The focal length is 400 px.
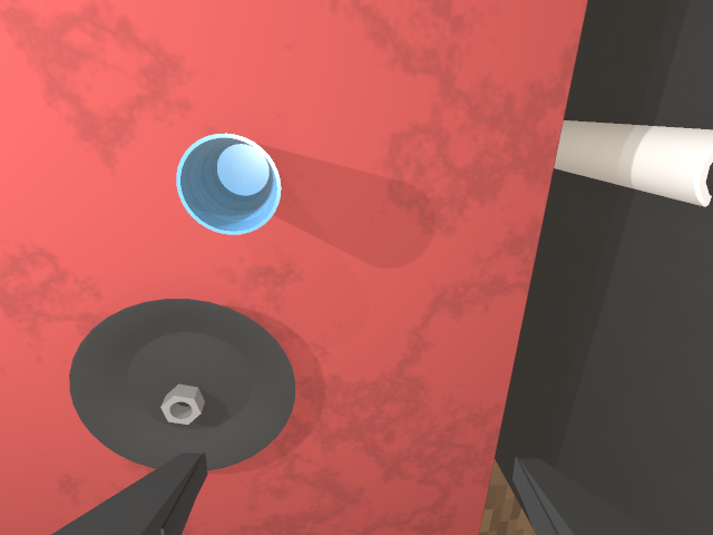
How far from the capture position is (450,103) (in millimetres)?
388

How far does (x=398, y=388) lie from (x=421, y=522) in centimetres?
26.9

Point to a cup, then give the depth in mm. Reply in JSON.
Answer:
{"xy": [228, 184], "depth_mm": 386}

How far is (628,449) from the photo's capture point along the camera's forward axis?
22.49 inches

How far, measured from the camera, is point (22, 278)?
0.398 m

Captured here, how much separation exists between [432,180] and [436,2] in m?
0.157

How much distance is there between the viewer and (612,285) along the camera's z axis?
0.592 m

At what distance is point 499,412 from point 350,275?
30.4 centimetres

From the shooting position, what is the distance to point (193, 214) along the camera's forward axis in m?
0.313

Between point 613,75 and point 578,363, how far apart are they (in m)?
0.453

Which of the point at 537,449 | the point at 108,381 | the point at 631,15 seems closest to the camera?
the point at 108,381

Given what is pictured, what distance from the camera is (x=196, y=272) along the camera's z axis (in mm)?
420

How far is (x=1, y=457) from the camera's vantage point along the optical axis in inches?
18.69

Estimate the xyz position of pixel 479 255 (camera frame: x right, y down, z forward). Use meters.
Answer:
(0.142, -0.013, 0.456)

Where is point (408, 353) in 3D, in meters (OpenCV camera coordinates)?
(0.065, 0.108, 0.496)

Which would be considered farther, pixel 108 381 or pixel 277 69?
pixel 108 381

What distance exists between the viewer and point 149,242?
15.80 inches

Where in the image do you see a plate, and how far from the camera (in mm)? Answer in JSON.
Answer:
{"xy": [186, 354], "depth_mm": 451}

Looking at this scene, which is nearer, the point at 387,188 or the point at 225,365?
the point at 387,188

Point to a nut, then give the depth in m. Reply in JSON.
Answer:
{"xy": [179, 410], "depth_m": 0.468}
